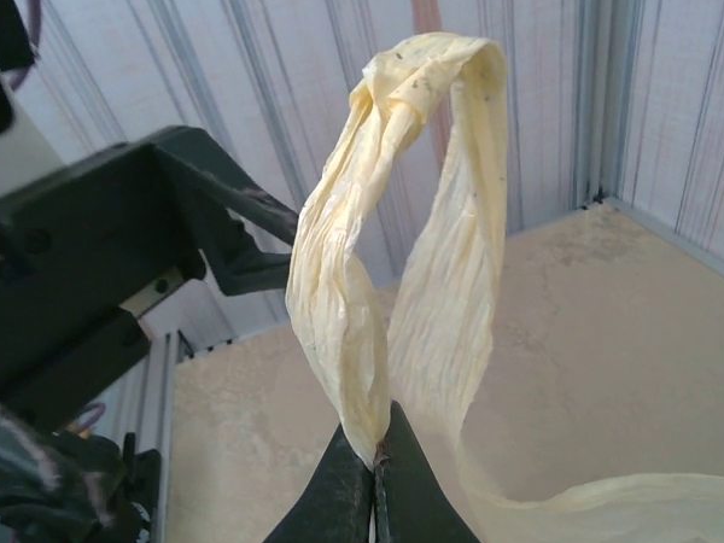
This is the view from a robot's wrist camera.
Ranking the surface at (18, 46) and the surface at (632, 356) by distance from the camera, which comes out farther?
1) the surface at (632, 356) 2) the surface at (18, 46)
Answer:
1) the surface at (632, 356)
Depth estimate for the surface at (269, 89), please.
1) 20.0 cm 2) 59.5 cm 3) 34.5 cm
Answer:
2) 59.5 cm
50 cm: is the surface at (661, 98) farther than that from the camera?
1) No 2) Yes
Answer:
2) Yes
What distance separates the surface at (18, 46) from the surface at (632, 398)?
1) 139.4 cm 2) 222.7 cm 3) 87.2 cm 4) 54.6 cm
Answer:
4) 54.6 cm
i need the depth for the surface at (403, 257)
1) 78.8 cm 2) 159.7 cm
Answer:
1) 78.8 cm
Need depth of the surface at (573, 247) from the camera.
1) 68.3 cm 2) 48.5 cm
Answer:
1) 68.3 cm
